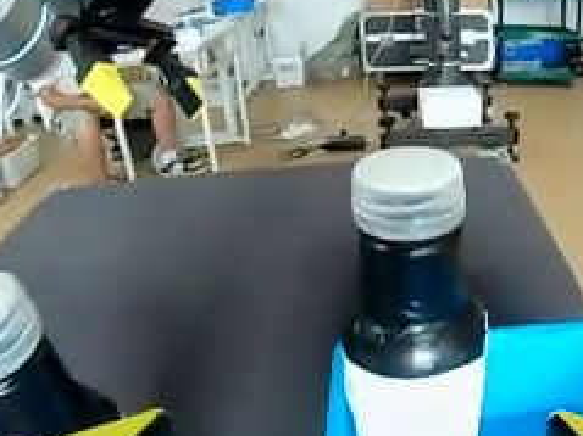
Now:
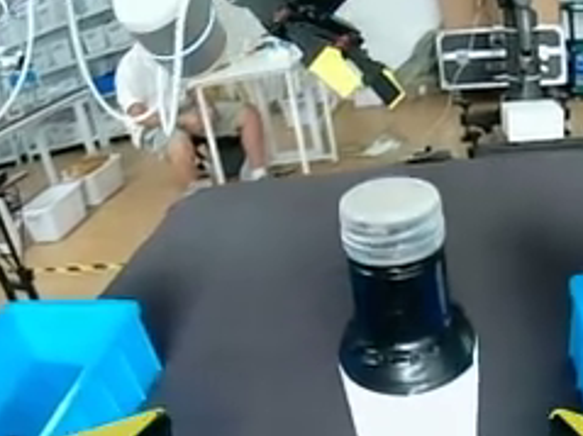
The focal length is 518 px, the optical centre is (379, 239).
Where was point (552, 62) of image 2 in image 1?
[478, 47]
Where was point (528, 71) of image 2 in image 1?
[446, 57]
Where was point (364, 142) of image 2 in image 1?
[280, 124]
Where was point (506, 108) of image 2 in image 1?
[422, 94]
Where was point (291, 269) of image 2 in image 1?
[103, 291]
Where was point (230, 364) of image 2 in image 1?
hidden
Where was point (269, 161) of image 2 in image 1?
[181, 144]
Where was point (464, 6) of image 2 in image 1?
out of view
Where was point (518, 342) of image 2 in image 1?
[301, 398]
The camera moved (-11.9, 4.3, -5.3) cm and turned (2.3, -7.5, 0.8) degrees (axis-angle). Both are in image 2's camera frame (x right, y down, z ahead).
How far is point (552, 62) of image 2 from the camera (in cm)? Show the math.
Match in image 1: (478, 47)
Lens distortion: too large to triangulate
Depth by eye ≈ 336.9 cm
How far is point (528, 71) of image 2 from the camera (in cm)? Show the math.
Match in image 1: (446, 57)
Lens distortion: too large to triangulate
Depth by eye ≈ 244.2 cm
